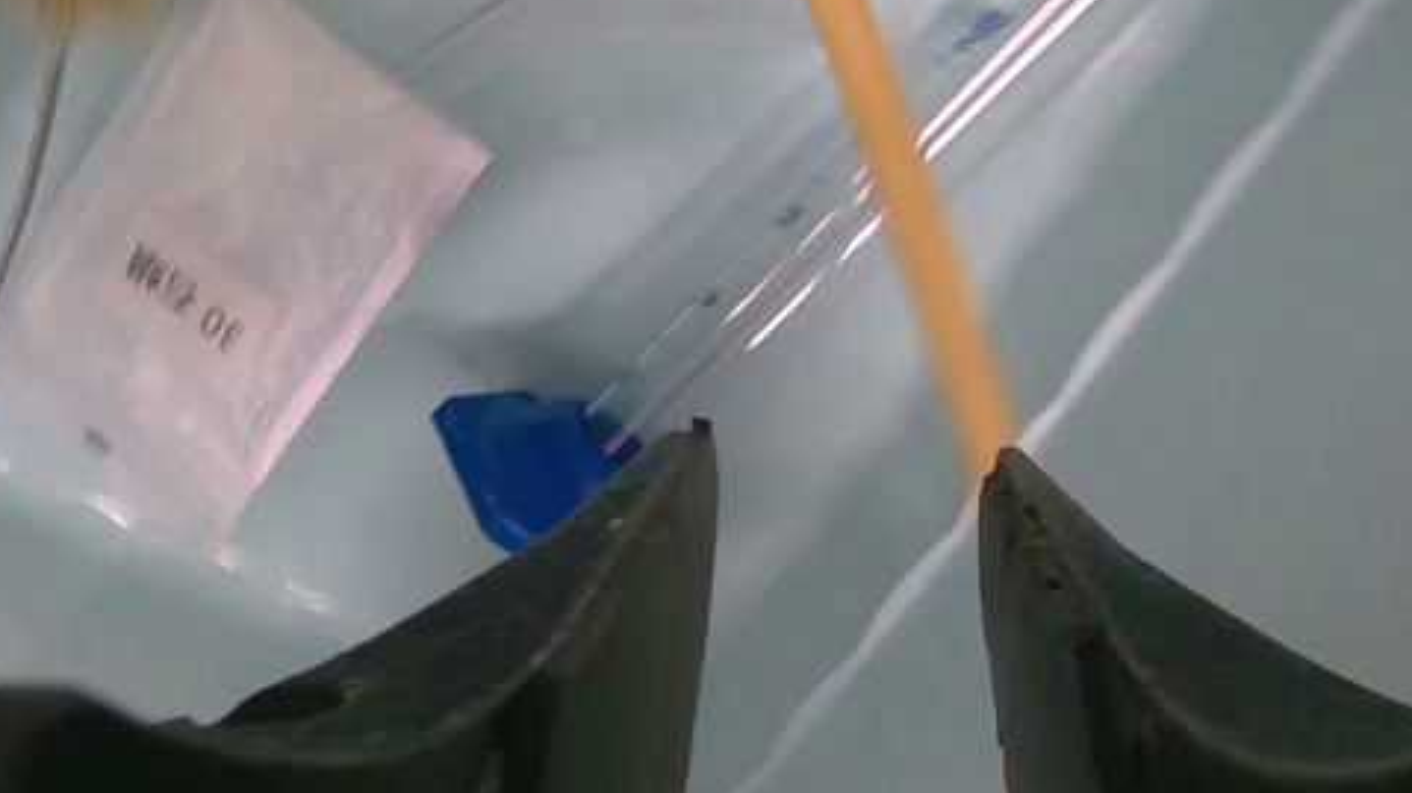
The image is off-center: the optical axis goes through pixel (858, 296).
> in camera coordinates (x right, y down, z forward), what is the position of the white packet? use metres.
(-0.101, -0.017, 0.215)
